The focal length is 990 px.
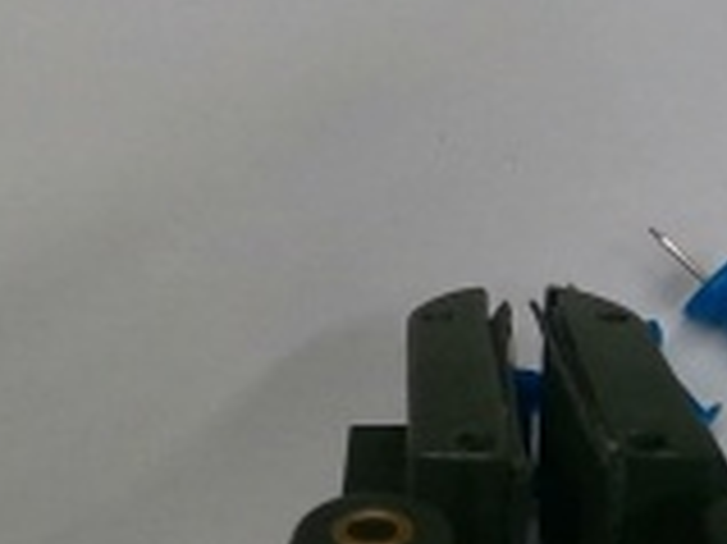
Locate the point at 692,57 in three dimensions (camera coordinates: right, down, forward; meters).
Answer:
(0.047, -0.030, 0.140)

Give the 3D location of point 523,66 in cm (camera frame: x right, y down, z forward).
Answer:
(2.2, -2.9, 13.9)

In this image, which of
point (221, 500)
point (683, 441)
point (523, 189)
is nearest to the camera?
point (683, 441)

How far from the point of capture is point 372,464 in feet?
0.273

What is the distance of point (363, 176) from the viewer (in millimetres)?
128

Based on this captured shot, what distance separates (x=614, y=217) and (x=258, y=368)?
4.8 centimetres

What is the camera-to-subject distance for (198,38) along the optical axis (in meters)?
0.142

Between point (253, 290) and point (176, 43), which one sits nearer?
point (253, 290)

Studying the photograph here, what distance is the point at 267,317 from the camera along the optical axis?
11.6 centimetres

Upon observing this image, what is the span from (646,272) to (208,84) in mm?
63

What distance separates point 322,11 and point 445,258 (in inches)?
1.80

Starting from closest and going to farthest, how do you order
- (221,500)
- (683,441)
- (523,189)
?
(683,441), (221,500), (523,189)

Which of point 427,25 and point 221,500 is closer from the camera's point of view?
point 221,500

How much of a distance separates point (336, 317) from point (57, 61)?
0.056 meters

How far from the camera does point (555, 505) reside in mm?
84

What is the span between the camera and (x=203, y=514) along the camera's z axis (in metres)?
0.103

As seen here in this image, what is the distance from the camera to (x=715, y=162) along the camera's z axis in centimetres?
12.9

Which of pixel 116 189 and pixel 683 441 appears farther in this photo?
pixel 116 189

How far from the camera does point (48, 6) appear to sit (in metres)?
0.145

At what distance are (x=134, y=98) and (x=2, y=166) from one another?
0.064 feet

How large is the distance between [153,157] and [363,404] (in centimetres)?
4.5

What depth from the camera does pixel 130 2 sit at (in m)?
0.146

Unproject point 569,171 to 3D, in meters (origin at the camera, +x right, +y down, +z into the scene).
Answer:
(0.027, -0.013, 0.128)
